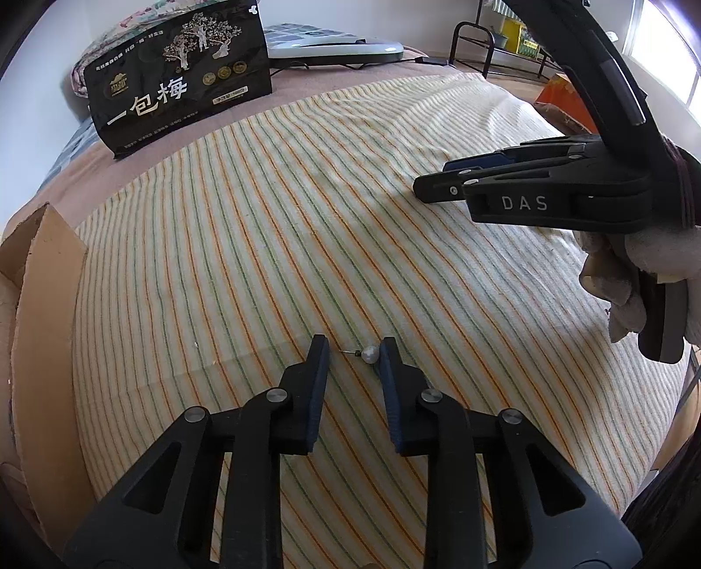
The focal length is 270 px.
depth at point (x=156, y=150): 22.4 centimetres
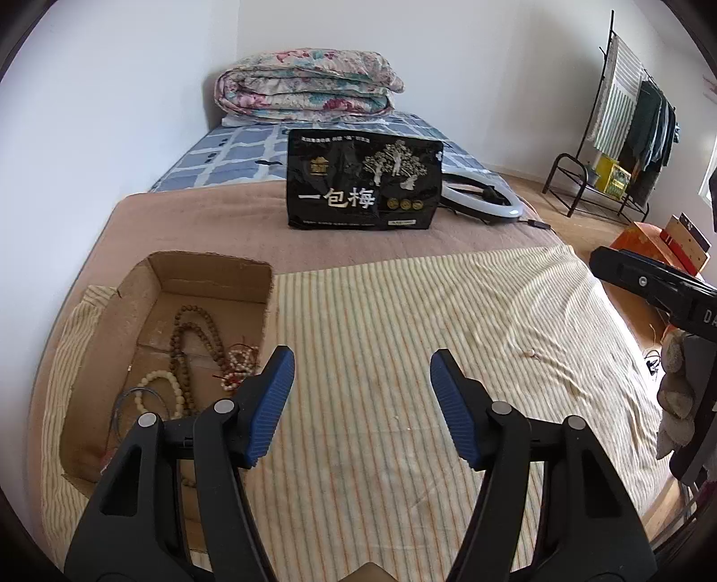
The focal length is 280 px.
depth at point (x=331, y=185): 37.9 centimetres
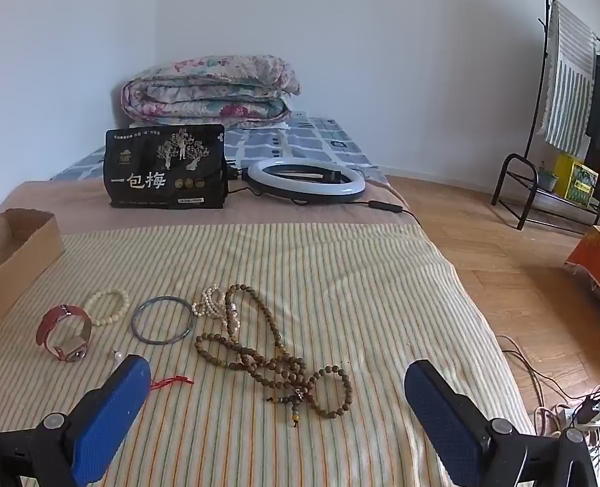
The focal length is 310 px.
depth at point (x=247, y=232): 46.6 centimetres
